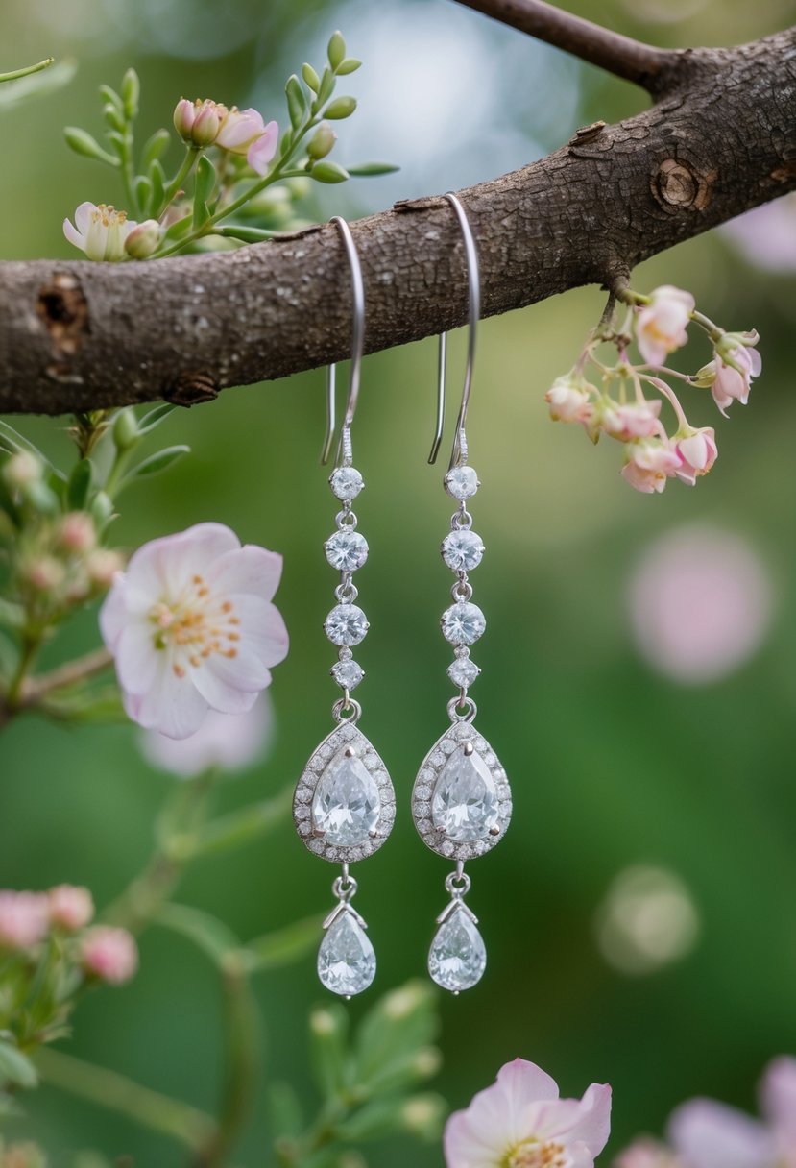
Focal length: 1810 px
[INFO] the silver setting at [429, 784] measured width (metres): 0.009
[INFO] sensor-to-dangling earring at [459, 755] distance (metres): 0.160
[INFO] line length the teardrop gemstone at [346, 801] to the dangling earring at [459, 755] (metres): 0.011
